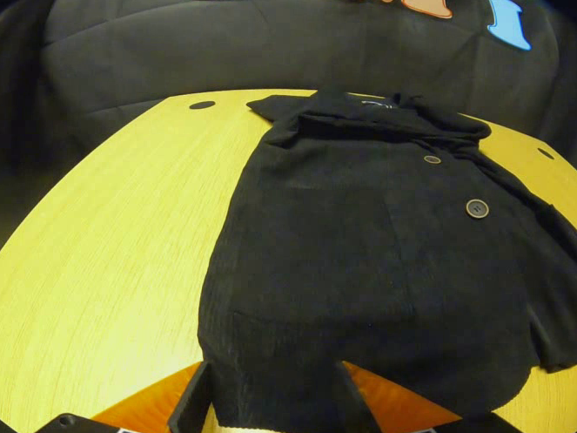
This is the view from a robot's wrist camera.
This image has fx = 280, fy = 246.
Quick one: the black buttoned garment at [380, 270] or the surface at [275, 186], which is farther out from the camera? the surface at [275, 186]
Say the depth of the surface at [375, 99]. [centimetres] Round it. around 46 centimetres
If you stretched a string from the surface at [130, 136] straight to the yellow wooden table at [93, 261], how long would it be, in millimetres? around 308 millimetres
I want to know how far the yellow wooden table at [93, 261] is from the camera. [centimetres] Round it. around 17 centimetres
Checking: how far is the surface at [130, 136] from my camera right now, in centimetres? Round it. around 39 centimetres
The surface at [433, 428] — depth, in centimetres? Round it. around 5 centimetres
